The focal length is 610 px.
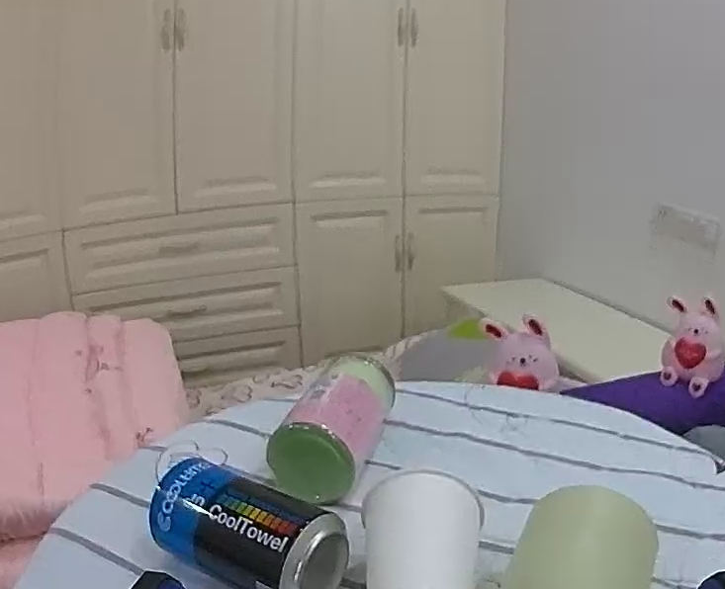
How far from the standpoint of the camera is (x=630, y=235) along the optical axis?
1.605m

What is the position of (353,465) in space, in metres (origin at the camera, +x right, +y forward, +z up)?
(-0.007, 0.401, -0.115)

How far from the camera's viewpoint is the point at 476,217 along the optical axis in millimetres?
2291

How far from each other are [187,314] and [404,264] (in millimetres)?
795

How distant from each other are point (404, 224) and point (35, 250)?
1.293 metres

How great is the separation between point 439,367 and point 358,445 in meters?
1.024

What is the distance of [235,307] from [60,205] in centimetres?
70.8

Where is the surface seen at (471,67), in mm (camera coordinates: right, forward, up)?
(375, 2132, 851)

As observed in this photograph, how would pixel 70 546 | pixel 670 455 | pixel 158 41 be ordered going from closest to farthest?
pixel 70 546 < pixel 670 455 < pixel 158 41

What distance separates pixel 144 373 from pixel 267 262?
864 millimetres

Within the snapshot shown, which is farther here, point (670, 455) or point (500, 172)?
point (500, 172)

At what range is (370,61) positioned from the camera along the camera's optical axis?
2020 millimetres

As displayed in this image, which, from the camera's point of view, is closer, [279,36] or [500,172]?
[279,36]

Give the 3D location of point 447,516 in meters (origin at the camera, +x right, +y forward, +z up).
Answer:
(0.044, 0.306, -0.117)

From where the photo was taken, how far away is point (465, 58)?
6.945 feet

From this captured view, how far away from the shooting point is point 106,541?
1.204 ft

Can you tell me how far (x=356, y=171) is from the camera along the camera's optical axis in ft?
6.928

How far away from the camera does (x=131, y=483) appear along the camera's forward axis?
1.436 feet

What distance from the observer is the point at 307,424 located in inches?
15.83

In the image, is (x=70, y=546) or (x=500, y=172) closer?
(x=70, y=546)

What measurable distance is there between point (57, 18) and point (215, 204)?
860 millimetres

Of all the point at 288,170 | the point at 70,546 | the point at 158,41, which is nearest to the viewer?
the point at 70,546

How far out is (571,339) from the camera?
145.7 centimetres
